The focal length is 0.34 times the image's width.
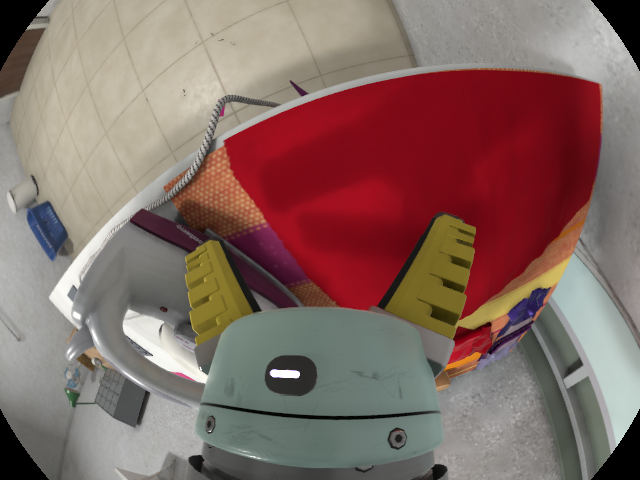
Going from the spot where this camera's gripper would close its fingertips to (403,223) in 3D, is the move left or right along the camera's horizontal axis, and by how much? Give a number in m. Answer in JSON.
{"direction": "right", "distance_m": 0.065}

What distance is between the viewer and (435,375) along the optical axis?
0.149 feet

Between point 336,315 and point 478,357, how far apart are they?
0.619 metres

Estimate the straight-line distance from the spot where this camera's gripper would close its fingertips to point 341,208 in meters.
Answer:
0.053

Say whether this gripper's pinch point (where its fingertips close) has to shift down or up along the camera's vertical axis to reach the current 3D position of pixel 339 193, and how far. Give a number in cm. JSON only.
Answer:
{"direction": "up", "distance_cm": 3.7}

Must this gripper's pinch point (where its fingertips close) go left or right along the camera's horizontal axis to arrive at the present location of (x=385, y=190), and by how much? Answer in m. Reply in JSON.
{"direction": "right", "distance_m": 0.045}

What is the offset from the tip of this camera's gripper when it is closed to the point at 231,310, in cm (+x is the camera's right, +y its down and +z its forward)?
(-3.5, 2.1, -4.8)

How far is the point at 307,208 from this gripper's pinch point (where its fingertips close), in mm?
53

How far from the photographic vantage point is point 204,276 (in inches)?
3.41

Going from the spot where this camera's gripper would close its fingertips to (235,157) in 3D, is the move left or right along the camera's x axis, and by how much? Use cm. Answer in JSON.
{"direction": "left", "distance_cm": 6.2}

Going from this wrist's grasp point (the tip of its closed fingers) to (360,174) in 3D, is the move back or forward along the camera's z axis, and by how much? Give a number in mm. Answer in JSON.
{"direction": "forward", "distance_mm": 28}

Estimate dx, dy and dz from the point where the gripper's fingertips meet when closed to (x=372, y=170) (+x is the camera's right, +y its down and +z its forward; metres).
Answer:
(0.033, -0.052, 0.026)

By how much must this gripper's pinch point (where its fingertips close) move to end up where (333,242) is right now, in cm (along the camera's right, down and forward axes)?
(0.8, -0.2, 6.2)

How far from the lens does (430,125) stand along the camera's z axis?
12.3 centimetres

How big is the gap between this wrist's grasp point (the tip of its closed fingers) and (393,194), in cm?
7.3

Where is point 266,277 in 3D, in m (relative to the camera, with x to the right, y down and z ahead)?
(-0.049, 0.034, 0.194)

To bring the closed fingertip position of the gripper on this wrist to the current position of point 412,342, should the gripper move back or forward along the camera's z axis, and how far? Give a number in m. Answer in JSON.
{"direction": "back", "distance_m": 0.074}

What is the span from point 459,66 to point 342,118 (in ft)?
0.323

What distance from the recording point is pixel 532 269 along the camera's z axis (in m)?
0.215
